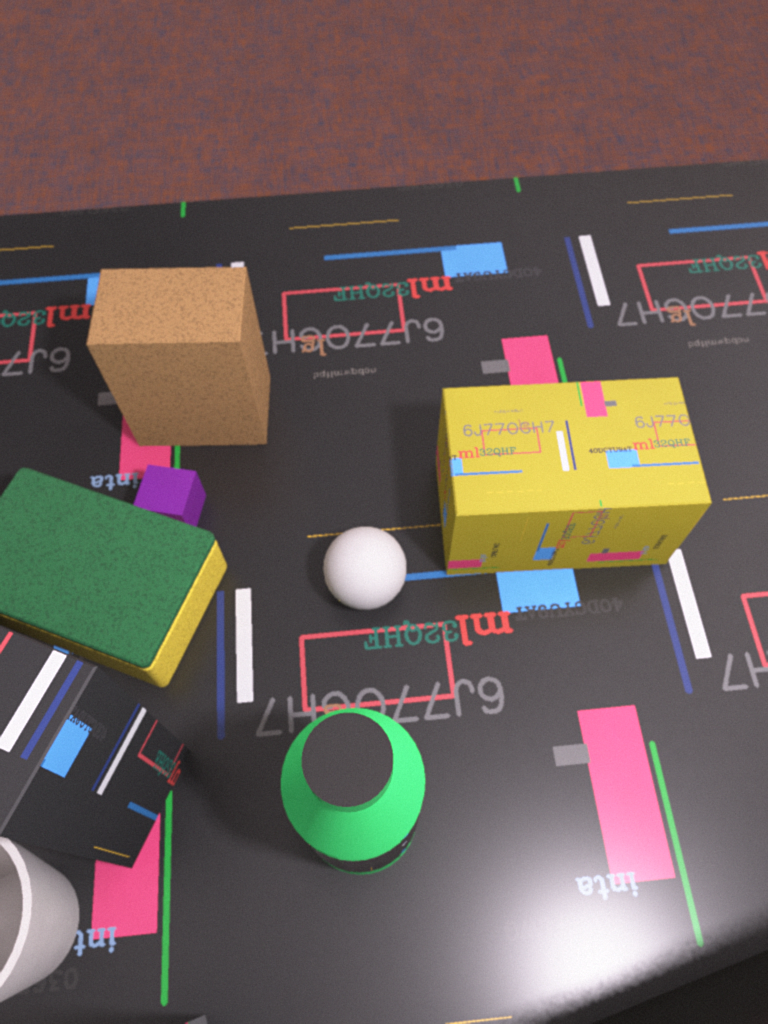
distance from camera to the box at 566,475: 15.3 inches
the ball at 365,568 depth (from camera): 15.8 inches
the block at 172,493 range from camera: 17.2 inches
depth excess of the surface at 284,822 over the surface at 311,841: 3.7 inches
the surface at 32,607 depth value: 15.6 inches
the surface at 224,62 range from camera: 64.7 inches
